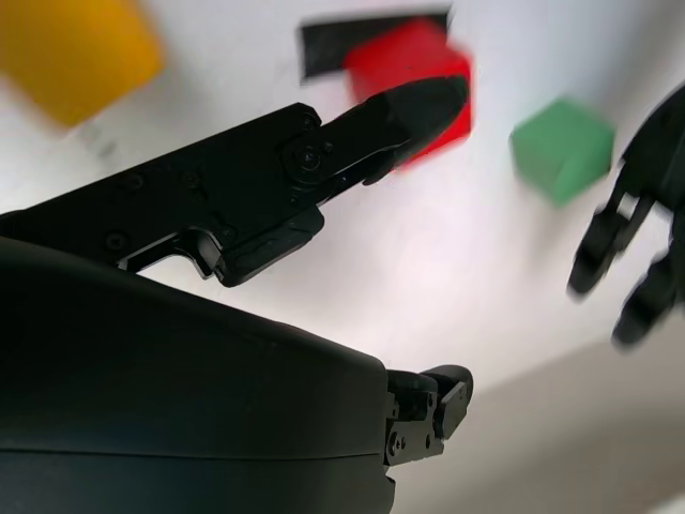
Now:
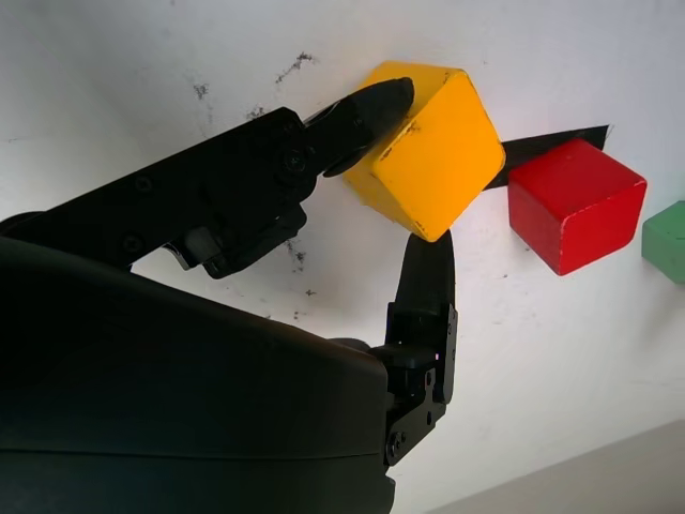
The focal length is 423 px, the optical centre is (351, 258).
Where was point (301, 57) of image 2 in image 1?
out of view
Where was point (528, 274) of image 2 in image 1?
[394, 184]
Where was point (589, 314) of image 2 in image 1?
[470, 232]
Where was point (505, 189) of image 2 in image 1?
[347, 77]
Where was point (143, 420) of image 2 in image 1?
on the gripper
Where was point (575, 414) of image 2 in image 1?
[476, 342]
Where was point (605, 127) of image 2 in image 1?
[446, 10]
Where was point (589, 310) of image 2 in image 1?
[469, 227]
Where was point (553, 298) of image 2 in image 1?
[428, 212]
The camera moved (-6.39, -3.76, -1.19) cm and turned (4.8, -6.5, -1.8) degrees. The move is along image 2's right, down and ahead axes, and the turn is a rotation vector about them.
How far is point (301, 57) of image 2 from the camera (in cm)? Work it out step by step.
Same point in image 1: out of view, so can't triangulate
Estimated depth ≈ 16.9 cm
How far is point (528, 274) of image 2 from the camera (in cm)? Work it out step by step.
Same point in image 1: (394, 184)
Lens distortion: small
Corrected for the turn = (394, 184) rotated by (-4.8, 6.5, 1.8) degrees = (444, 221)
Parallax in x = 444 - 528 = -84 px
Pixels from centre = 444 - 351 = 93 px
Depth = (focal length × move right - pixels from centre × move ahead) / parallax = (423 × (-6.39) - 93 × (-1.19)) / (-84) = (-2702.97 - (-110.67)) / (-84) = -2592.3 / (-84) = 30.9 cm
